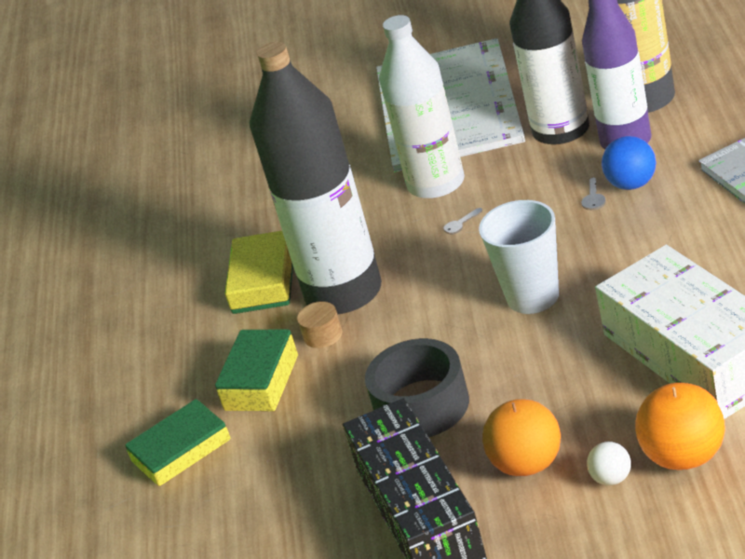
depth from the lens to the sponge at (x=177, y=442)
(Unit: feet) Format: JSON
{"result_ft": 6.1}
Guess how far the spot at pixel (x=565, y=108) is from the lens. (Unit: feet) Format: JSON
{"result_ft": 7.0}
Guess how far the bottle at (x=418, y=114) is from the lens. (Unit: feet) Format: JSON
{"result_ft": 6.7}
